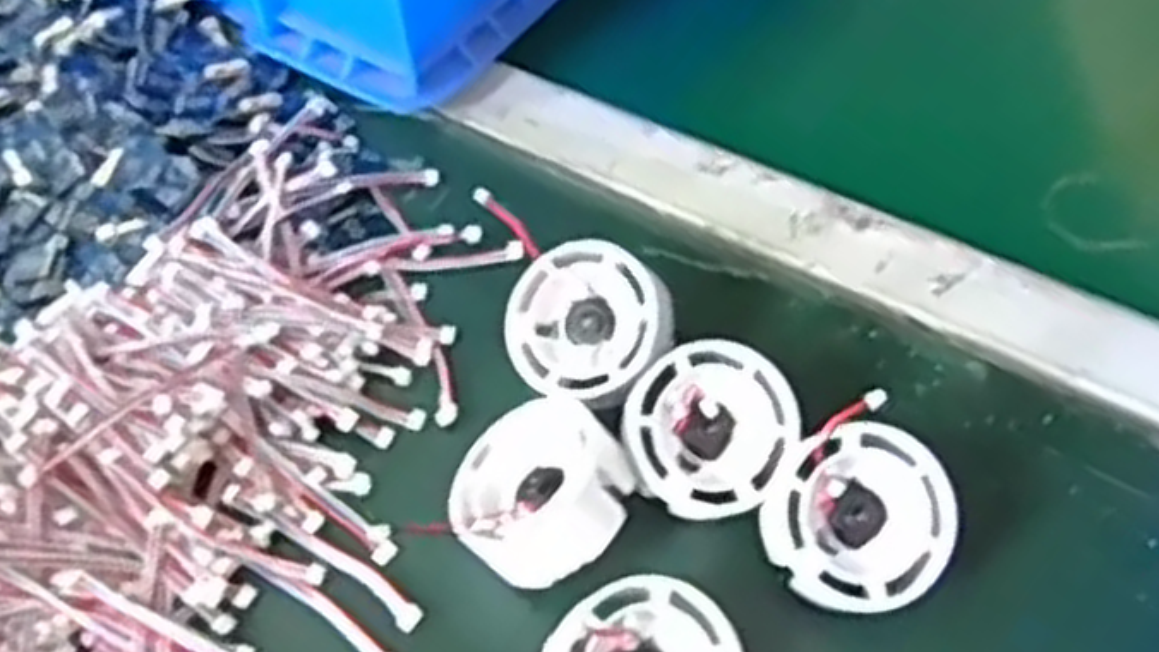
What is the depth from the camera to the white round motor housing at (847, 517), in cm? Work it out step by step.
Edges: (757, 517), (960, 517)
True size across the view ≈ 6.2 cm
Size in the image = 960 - 757 = 203 px
Focal length ≈ 1280 px
Distance from the camera = focal length × true size / size in the image = 1280 × 6.2 / 203 = 39.1 cm
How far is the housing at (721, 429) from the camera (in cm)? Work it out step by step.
Edges: (711, 338), (711, 520)
True size across the view ≈ 5.9 cm
Size in the image = 520 - 338 = 182 px
Distance from the camera = focal length × true size / size in the image = 1280 × 5.9 / 182 = 41.5 cm
